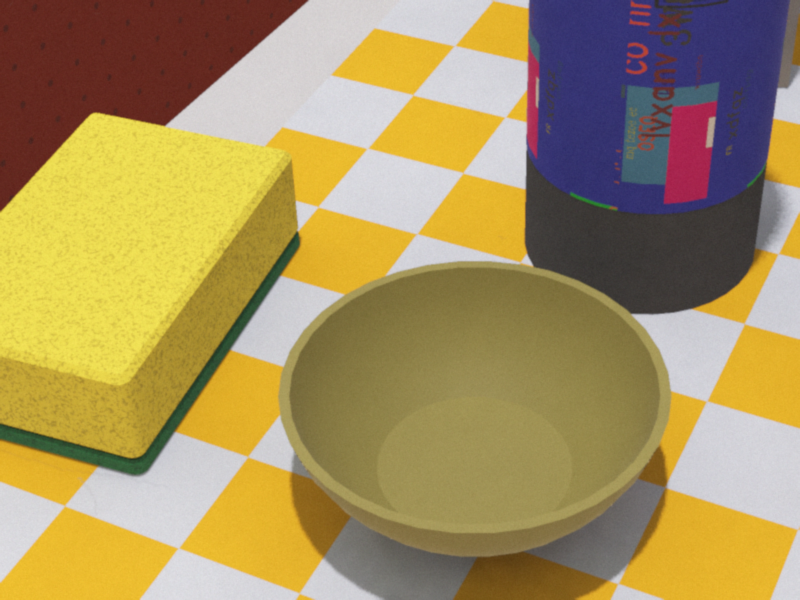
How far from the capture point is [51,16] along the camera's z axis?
99.5 centimetres

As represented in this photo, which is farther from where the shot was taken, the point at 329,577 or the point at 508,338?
the point at 508,338

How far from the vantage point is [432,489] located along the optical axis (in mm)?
447

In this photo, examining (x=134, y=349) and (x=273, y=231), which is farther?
(x=273, y=231)

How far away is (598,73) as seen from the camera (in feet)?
1.491

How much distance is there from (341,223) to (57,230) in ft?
0.339

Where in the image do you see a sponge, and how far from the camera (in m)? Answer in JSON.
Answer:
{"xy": [132, 283], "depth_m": 0.466}

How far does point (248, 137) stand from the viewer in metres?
0.589

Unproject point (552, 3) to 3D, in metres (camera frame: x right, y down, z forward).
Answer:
(0.043, -0.084, 0.454)

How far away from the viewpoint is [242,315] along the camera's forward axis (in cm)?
50.4

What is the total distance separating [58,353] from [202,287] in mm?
48

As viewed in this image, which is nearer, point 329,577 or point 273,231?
point 329,577

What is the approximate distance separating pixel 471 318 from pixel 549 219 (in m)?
0.048

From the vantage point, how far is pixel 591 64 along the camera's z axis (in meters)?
0.454

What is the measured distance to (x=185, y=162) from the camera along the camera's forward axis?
1.677 ft

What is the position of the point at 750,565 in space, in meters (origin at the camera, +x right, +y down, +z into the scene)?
(0.093, 0.071, 0.428)

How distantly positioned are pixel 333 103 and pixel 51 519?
21.7 centimetres

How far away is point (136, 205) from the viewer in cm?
49.5
